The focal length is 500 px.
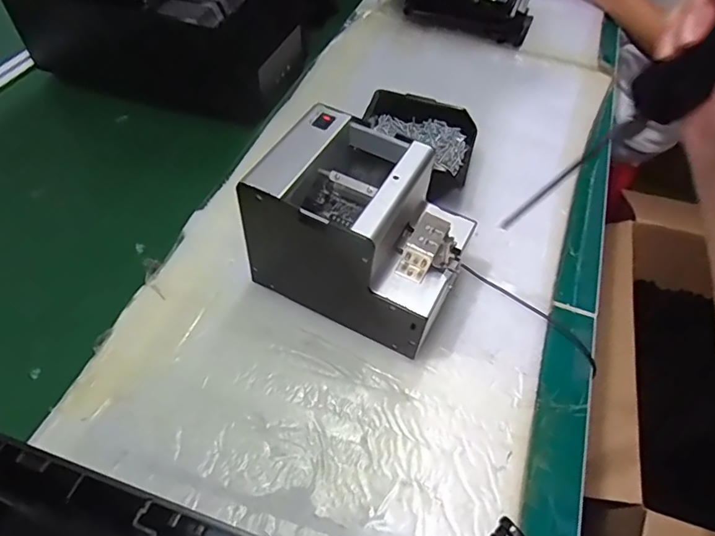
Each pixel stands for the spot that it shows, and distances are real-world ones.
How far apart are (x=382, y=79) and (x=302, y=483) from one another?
61.5 cm

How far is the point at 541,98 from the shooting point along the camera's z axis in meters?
0.710

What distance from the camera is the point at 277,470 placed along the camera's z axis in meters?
0.400

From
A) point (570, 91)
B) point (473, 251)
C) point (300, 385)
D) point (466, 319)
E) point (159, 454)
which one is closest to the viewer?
point (159, 454)

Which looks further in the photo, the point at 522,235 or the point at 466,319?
the point at 522,235

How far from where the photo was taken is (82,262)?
68.6 centimetres

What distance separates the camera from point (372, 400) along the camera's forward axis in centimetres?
44.0

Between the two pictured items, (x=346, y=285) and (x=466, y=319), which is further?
(x=466, y=319)

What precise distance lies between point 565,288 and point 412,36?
1.648 feet

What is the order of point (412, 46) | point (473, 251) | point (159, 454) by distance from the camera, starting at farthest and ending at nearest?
1. point (412, 46)
2. point (473, 251)
3. point (159, 454)

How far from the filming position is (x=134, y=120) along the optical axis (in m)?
0.704

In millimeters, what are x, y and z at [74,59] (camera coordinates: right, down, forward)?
(-406, -299, 714)

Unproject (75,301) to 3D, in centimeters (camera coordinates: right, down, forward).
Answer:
(-38.2, 4.5, 67.7)

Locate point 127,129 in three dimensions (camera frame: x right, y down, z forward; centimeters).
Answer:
(-32.3, -19.5, 70.1)

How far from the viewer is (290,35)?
0.707 metres

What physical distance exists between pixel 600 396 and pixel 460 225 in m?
0.588

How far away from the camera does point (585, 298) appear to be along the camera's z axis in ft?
1.740

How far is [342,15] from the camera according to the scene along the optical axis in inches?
37.69

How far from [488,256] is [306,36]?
46.8 centimetres

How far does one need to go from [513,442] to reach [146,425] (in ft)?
1.012

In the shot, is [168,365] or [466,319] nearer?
[168,365]

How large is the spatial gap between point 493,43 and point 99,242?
68.6 centimetres

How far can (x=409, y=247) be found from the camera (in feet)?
1.400
